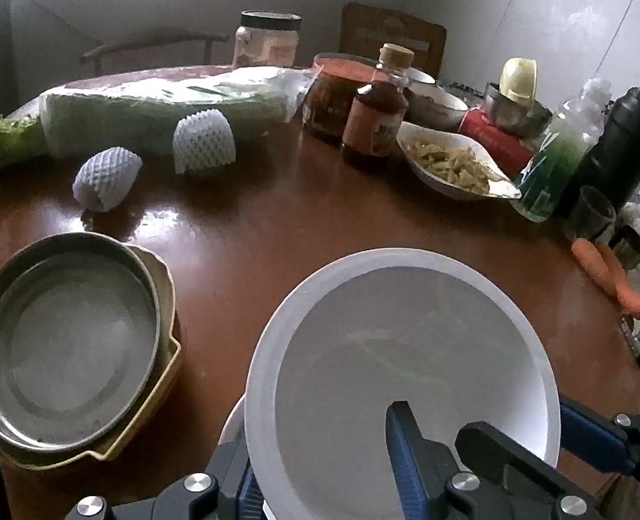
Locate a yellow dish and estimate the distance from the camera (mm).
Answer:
(158, 378), 171 mm

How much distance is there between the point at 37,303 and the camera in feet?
0.624

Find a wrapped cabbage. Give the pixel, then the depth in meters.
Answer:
[164, 108], 0.329 meters

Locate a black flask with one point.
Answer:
(632, 138)

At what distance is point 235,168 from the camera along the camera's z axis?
1.268ft

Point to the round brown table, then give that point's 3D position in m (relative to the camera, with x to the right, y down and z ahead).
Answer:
[278,234], at (-0.037, -0.023, 0.326)

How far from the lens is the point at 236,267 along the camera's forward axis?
0.289 metres

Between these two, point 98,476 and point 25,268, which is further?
point 25,268

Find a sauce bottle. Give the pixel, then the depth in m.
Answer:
(375, 114), 0.388 m

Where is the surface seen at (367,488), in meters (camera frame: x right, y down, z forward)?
(0.018, 0.085, 0.118)

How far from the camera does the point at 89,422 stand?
15.8 cm

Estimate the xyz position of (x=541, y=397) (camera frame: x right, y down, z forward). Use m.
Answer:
(0.080, 0.047, 0.109)

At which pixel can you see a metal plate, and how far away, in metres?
(68,342), 0.184 metres

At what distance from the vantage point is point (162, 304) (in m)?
0.193

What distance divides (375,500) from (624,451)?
97 mm

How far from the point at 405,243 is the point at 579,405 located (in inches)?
10.23

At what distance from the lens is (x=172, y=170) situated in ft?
1.196

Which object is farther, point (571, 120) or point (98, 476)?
point (571, 120)

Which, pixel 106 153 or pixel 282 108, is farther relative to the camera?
pixel 282 108

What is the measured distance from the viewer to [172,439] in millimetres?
186

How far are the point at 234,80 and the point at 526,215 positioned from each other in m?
0.414

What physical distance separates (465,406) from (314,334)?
74 mm

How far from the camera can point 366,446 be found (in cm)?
13.0
